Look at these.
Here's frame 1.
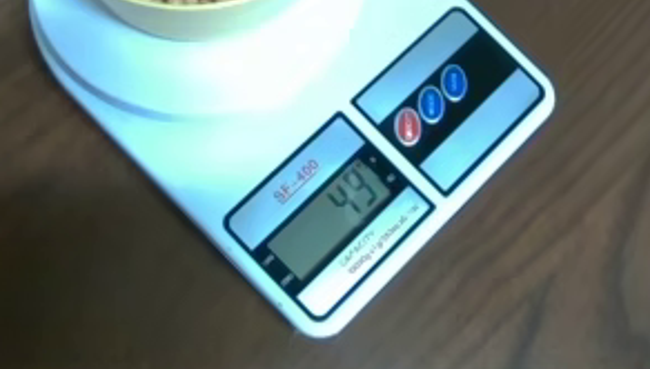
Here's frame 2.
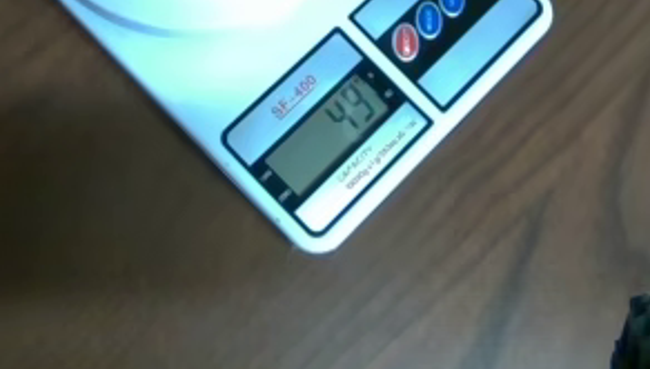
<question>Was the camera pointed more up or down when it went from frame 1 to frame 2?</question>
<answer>Down</answer>
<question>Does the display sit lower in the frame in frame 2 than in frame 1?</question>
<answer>No</answer>
